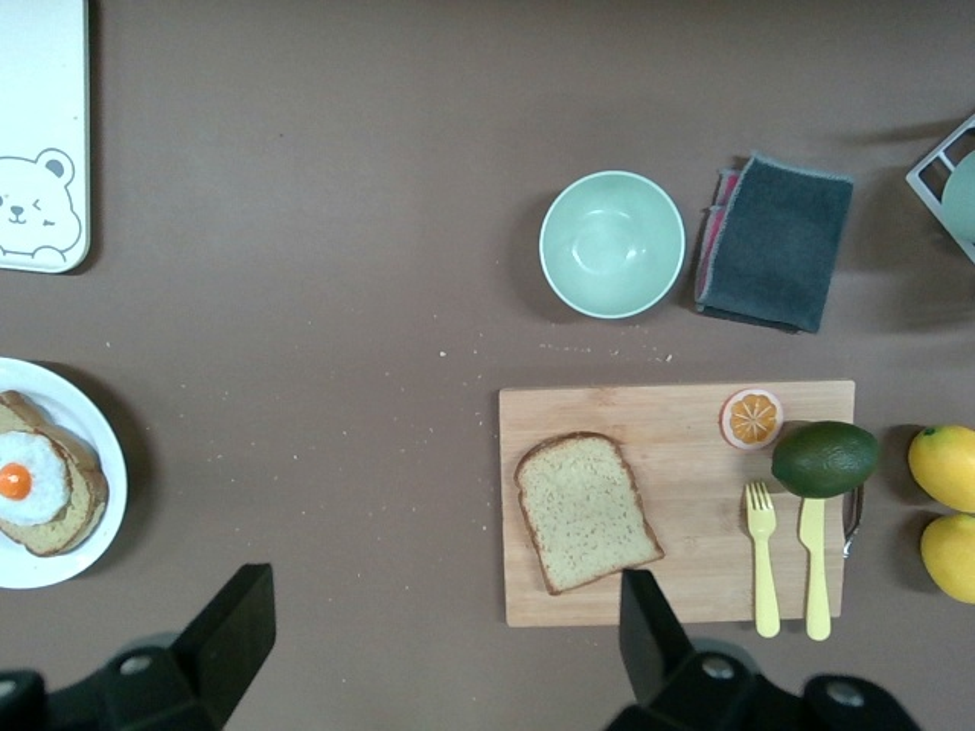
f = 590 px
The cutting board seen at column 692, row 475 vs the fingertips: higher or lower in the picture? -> In the picture, the cutting board seen at column 692, row 475 appears higher than the fingertips.
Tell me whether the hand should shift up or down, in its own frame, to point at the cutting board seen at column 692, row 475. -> Go down.
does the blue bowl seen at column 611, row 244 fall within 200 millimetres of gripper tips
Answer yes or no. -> no
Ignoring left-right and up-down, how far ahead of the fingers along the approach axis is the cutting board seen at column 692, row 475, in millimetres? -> About 379 millimetres along the axis.
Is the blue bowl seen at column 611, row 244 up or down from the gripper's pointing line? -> The gripper should go up.
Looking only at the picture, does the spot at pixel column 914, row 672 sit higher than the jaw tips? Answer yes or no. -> No.
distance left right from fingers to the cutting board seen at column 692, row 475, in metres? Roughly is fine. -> Just about 0.20 metres right.
